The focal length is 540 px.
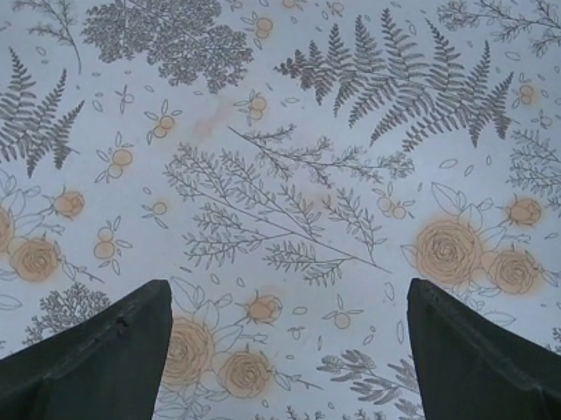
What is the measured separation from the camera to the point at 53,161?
0.352 metres

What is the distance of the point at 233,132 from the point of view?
353 millimetres

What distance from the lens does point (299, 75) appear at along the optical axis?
1.193 ft

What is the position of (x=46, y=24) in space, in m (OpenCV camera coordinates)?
(-0.162, -0.129, 0.380)

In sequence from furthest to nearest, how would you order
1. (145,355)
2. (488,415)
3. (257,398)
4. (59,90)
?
(59,90)
(257,398)
(145,355)
(488,415)

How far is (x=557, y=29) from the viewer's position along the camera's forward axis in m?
0.367

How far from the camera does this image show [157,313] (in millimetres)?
135

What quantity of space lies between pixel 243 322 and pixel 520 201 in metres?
0.187

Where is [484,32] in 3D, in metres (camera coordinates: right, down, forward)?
(0.140, -0.121, 0.368)

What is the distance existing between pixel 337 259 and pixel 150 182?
0.127 meters

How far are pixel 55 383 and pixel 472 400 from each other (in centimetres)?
6.9

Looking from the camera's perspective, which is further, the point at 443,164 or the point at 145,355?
the point at 443,164

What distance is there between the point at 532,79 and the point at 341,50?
0.424 ft

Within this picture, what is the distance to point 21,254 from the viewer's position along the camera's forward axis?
13.23 inches

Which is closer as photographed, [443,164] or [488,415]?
[488,415]

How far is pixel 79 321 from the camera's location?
32.4cm

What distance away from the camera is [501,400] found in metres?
0.082

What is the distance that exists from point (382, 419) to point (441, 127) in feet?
0.608

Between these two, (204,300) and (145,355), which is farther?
(204,300)

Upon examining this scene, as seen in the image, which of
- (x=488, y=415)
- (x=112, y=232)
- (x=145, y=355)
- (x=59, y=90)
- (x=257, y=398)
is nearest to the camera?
(x=488, y=415)

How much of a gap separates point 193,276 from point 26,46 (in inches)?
7.89

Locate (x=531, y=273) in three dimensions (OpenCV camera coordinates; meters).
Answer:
(0.152, 0.039, 0.323)

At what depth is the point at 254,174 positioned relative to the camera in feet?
1.134
